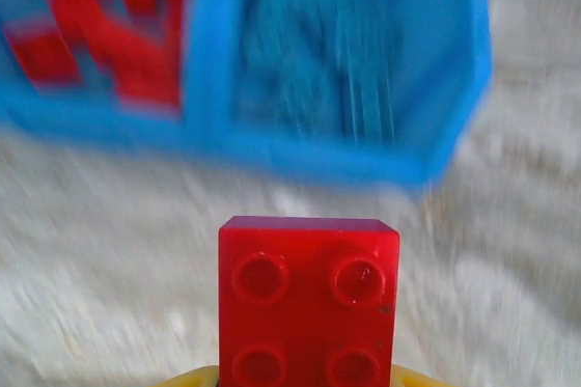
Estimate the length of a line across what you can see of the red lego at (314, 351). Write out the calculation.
True span: about 2.9 cm
Opposite edges: (220, 351), (391, 351)
Apparent span = 391 - 220 = 171 px
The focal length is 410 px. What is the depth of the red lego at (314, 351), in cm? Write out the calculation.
Distance = focal length * true span / apparent span = 410 * 2.9 / 171 = 7.0 cm
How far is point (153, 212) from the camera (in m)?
0.281
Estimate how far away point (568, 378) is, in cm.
30.3
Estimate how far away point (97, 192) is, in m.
0.278
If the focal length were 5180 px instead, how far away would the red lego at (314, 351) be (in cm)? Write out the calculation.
Distance = focal length * true span / apparent span = 5180 * 2.9 / 171 = 87.8 cm
